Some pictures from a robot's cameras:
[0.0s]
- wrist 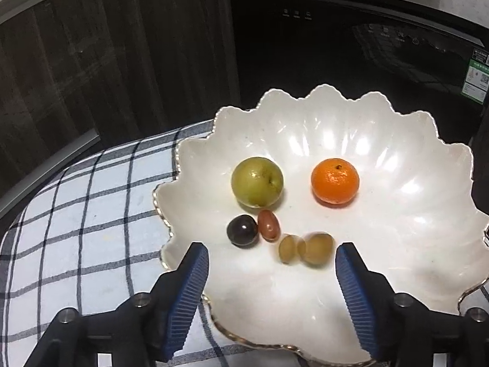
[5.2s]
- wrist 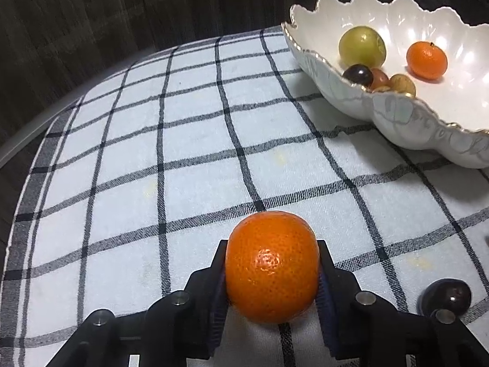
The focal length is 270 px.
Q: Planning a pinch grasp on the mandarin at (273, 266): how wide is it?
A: 0.034 m.
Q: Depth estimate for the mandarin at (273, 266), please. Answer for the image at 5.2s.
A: 0.086 m.
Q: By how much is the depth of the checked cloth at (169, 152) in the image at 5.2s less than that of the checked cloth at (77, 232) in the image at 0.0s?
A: 0.048 m.
